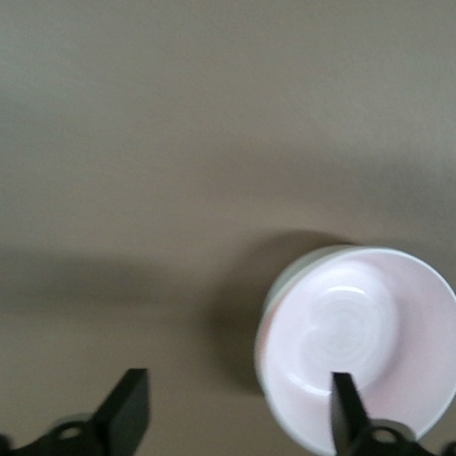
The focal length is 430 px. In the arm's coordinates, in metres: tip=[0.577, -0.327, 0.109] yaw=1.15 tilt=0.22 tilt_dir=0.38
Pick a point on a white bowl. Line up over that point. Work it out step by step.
White bowl: pixel (370, 313)
Spot straight below the gripper: (220, 301)
Offset right in the picture ~ 0.090 m
Offset up in the picture ~ -0.008 m
Picture right, in the arm's axes = (cos(yaw), sin(yaw)) = (cos(1.15), sin(1.15)) = (0.408, 0.913)
Picture up, in the arm's axes = (-sin(yaw), cos(yaw)) = (-0.913, 0.408)
Move = offset right * picture right + offset up * picture up = 0.090 * (0.408, 0.913) + (-0.008) * (-0.913, 0.408) = (0.044, 0.079) m
Goal = tip + move = (0.577, -0.327) + (0.044, 0.079) = (0.621, -0.248) m
Distance to move = sqrt(0.044**2 + 0.079**2) = 0.090 m
Already lined up (within 0.02 m)? 0.090 >= 0.02, so no
